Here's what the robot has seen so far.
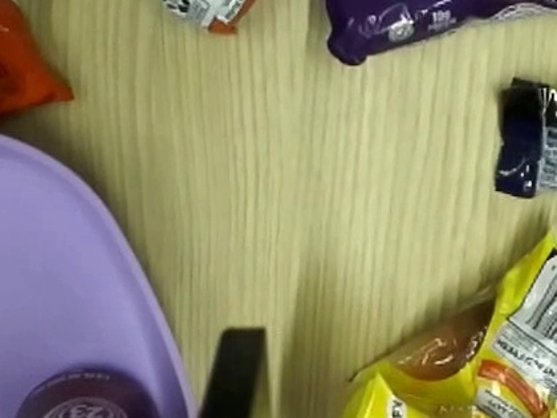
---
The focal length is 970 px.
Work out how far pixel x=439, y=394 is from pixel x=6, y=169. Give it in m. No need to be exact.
0.18 meters
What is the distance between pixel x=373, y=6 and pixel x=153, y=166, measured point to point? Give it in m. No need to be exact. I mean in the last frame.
0.10 meters
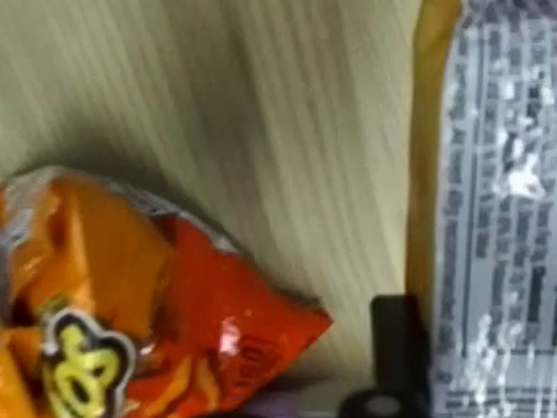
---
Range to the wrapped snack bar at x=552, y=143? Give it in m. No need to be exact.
0.14 meters
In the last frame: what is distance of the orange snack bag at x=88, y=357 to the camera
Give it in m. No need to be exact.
0.21 meters
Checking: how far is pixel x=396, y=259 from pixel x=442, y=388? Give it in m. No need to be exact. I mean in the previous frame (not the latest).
0.05 meters
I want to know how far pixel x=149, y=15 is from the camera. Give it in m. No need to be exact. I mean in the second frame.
0.24 meters
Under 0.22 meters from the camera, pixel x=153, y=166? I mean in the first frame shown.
No
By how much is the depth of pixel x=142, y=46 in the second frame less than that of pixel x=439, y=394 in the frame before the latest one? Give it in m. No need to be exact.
0.13 meters
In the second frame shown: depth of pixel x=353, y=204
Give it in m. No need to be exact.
0.26 meters
